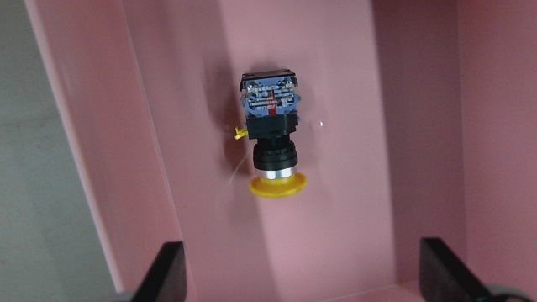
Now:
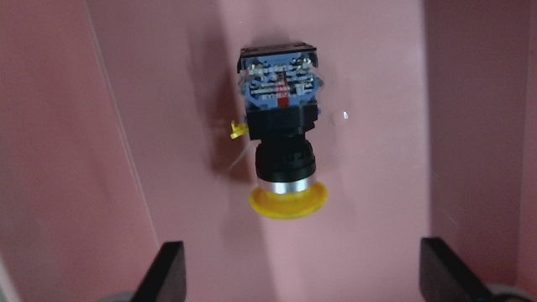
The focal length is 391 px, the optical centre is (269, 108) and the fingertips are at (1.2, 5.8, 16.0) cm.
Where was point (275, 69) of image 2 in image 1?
[266, 88]
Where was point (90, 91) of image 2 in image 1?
[136, 105]
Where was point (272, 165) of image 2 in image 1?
[265, 157]
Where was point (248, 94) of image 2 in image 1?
[247, 106]
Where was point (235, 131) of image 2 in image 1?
[238, 134]
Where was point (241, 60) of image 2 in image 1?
[242, 82]
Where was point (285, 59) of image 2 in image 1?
[273, 81]
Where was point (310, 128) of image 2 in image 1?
[293, 131]
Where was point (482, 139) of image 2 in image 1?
[429, 141]
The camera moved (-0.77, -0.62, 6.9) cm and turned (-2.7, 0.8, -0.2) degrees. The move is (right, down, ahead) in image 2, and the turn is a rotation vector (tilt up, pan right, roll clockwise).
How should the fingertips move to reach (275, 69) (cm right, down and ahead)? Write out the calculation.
Match in image 1: (266, 88)
Lens distortion: small
With the camera's turn undone = (266, 88) rotated by (2.7, -0.8, 0.2) degrees = (261, 69)
Parallax in x = 261 - 275 = -14 px
Pixels from centre = 261 - 269 = -8 px
Depth = (focal length * move right - pixels from centre * move ahead) / parallax = (391 * (-0.77) - (-8) * 6.9) / (-14) = (-301.07 - (-55.2)) / (-14) = -245.87 / (-14) = 17.6 cm
Right of the camera = (x - centre x) * depth / focal length = (275 - 269) * 17.6 / 391 = 0.3 cm
Down from the camera = (y - centre y) * depth / focal length = (69 - 108) * 17.6 / 391 = -1.8 cm
From the fingertips = (right, down, depth) - fingertips = (0.3, -1.8, 17.6) - (1.2, 5.8, 16.0) = (-0.9, -7.6, 1.6) cm
If I closed now, would that point be between the fingertips? no
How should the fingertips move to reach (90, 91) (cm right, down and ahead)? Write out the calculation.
Match in image 1: (136, 105)
Lens distortion: small
With the camera's turn undone = (136, 105) rotated by (2.7, -0.8, 0.2) degrees = (130, 86)
Parallax in x = 130 - 90 = 40 px
Pixels from centre = 130 - 269 = -139 px
Depth = (focal length * move right - pixels from centre * move ahead) / parallax = (391 * (-0.77) - (-139) * 6.9) / 40 = (-301.07 - (-959.1)) / 40 = 658.03 / 40 = 16.5 cm
Right of the camera = (x - centre x) * depth / focal length = (90 - 269) * 16.5 / 391 = -7.6 cm
Down from the camera = (y - centre y) * depth / focal length = (91 - 108) * 16.5 / 391 = -0.7 cm
From the fingertips = (right, down, depth) - fingertips = (-7.6, -0.7, 16.5) - (1.2, 5.8, 16.0) = (-8.8, -6.5, 0.5) cm
If I closed now, would that point be between the fingertips? no
